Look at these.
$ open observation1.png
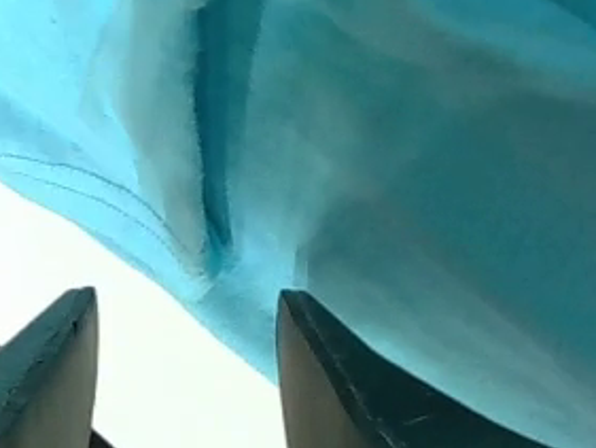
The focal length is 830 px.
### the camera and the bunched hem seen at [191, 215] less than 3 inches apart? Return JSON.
{"value": false}

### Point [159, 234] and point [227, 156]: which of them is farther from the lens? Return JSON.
{"value": "point [159, 234]"}

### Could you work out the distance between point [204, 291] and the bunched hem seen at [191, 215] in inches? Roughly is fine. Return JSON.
{"value_in": 1}

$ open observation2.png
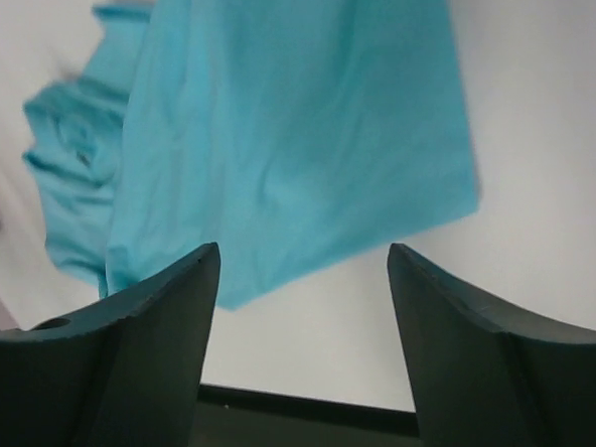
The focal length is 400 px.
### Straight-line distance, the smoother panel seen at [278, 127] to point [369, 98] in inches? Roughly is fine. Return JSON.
{"value_in": 3}

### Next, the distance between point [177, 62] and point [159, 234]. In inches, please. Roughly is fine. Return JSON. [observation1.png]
{"value_in": 2}

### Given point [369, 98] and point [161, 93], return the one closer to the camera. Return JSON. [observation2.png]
{"value": "point [369, 98]"}

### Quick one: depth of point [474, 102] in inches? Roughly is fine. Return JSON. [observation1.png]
{"value_in": 4}

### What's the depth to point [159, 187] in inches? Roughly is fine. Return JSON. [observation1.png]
{"value_in": 5}

